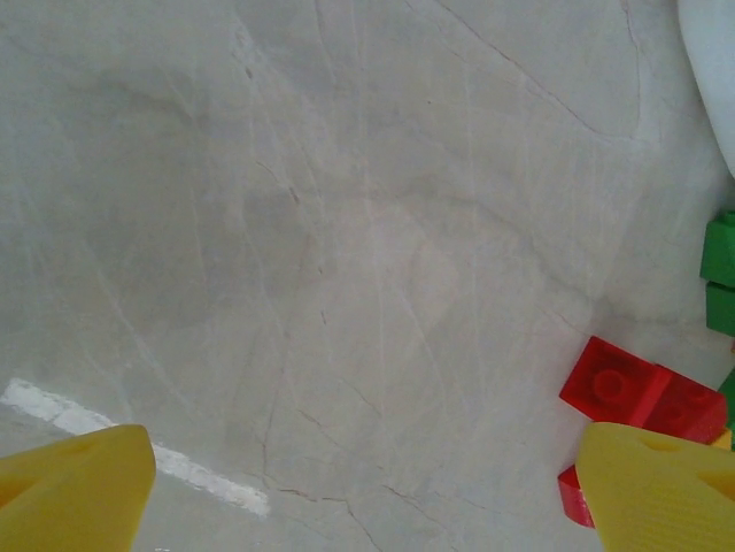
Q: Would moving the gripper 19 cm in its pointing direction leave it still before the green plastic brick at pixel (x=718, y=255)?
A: No
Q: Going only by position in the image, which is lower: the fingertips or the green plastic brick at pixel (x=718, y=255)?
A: The fingertips
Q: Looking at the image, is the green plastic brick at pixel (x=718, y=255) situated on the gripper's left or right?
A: right
